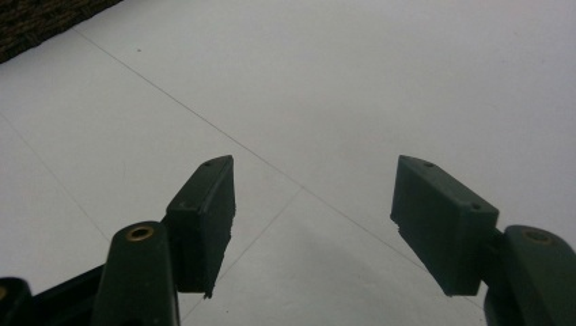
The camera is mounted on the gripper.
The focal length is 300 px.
The point at (159, 242) is how far from the camera?
A: 3.3 centimeters B: 6.4 centimeters
B
Tell me the distance between the camera and the point at (319, 98).
A: 4.6 centimeters B: 20.9 centimeters C: 44.6 centimeters D: 9.8 centimeters
B
Give me the range from the camera to the point at (383, 19).
A: 119.7 centimeters B: 25.5 centimeters C: 55.3 centimeters
B
how far apart the point at (383, 19) and the point at (265, 162)
A: 12.2 centimeters B: 24.6 centimeters C: 35.0 centimeters D: 17.4 centimeters
D
